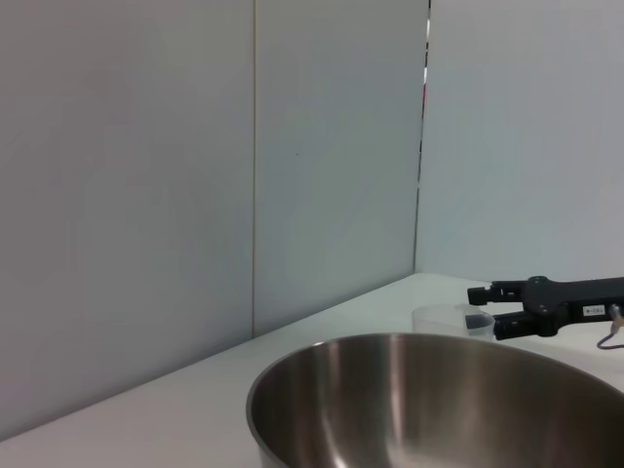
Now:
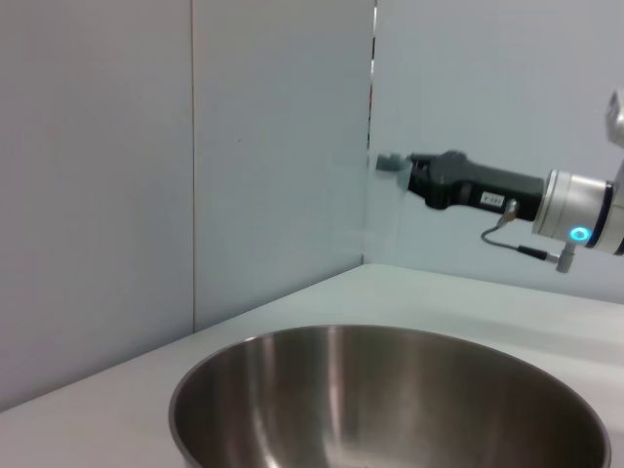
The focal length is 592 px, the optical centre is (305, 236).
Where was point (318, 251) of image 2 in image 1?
[372, 259]
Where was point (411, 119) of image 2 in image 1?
[467, 130]
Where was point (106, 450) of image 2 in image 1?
[181, 445]
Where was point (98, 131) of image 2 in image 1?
[173, 146]
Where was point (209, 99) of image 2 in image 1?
[272, 115]
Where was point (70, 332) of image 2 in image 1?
[144, 334]
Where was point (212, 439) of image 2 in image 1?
[284, 436]
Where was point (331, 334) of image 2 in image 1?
[393, 342]
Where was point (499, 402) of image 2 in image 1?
[560, 411]
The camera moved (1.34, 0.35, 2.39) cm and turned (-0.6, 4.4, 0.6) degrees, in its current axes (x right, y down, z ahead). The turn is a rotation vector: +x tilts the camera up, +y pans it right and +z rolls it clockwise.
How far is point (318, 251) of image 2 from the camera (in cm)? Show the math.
Same point in image 1: (372, 259)
Lens distortion: small
With the camera's turn undone = (372, 259) rotated by (0.6, -4.4, -0.6) degrees = (326, 252)
Parallax in x = 326 - 318 = 8 px, too small to triangulate
Estimated depth ≈ 87.6 cm
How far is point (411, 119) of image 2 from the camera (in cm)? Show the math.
Same point in image 1: (467, 130)
Lens distortion: small
With the camera's turn undone = (467, 130) rotated by (0.6, -4.4, -0.6) degrees = (418, 124)
Parallax in x = 418 - 411 = 7 px, too small to triangulate
Estimated depth ≈ 90.9 cm
